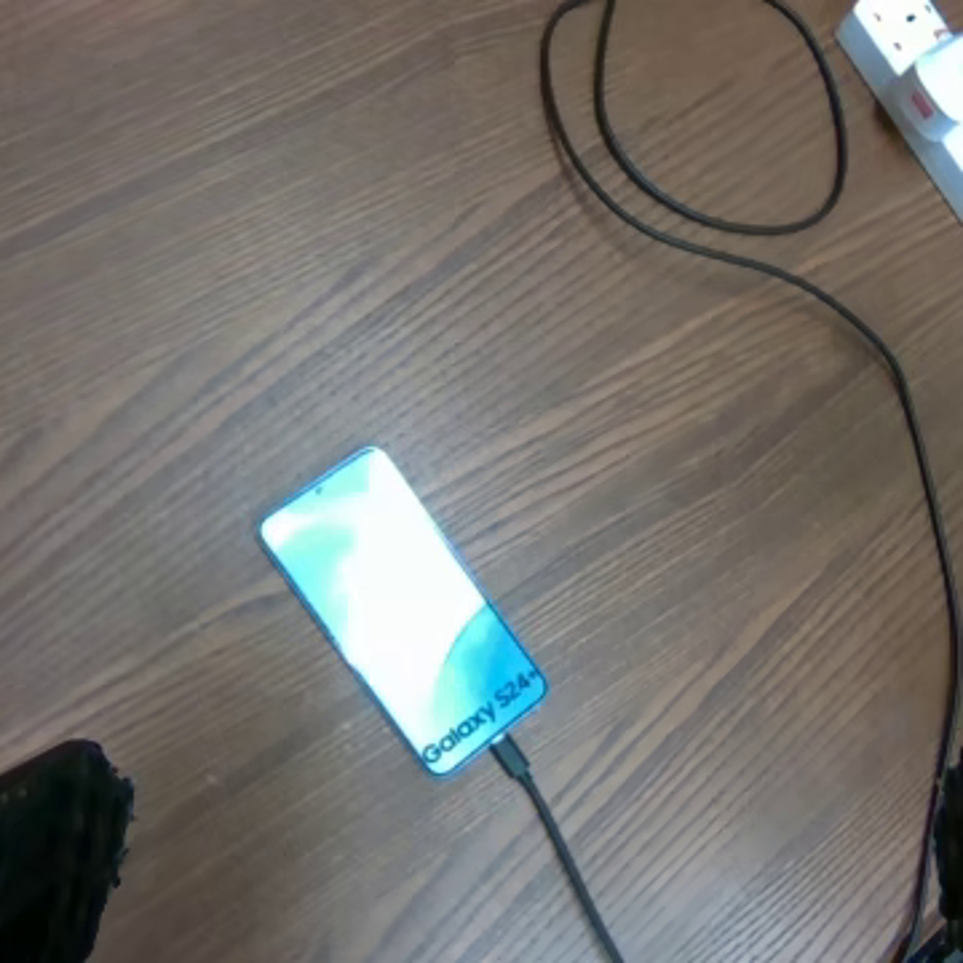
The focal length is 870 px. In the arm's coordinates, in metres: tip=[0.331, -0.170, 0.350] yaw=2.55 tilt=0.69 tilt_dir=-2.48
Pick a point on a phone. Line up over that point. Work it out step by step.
Phone: at (354, 539)
Where the gripper would land: (360, 680)
Error right in the image ≈ -0.006 m
Error up in the image ≈ 0.070 m
Image right, in the arm's axes = (cos(yaw), sin(yaw)) = (cos(2.55), sin(2.55)) = (-0.830, 0.558)
Image up, in the arm's axes = (-sin(yaw), cos(yaw)) = (-0.558, -0.830)
Move = error right × image right + error up × image up = -0.006 × (-0.830, 0.558) + 0.070 × (-0.558, -0.830) = (-0.034, -0.061) m
Goal = tip + move = (0.331, -0.170) + (-0.034, -0.061) = (0.297, -0.231) m
Length of the move = √((-0.034)² + (-0.061)²) = 0.070 m
Already lined up (within 0.02 m)? 0.070 ≥ 0.02, so no
